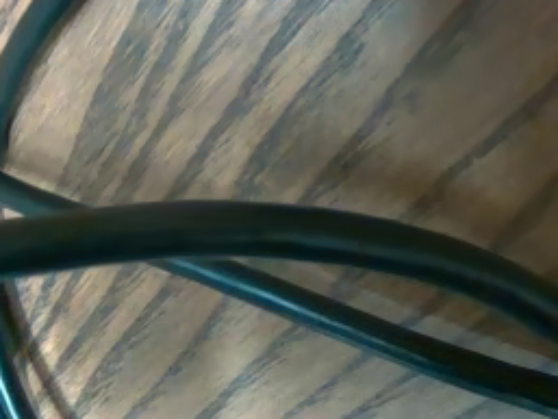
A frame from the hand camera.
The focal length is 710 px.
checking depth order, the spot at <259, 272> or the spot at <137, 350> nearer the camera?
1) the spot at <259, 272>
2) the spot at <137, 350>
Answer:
1)
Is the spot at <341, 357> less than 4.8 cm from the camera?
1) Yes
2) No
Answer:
2)
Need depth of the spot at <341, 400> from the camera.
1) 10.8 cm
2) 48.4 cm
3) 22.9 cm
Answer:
1)
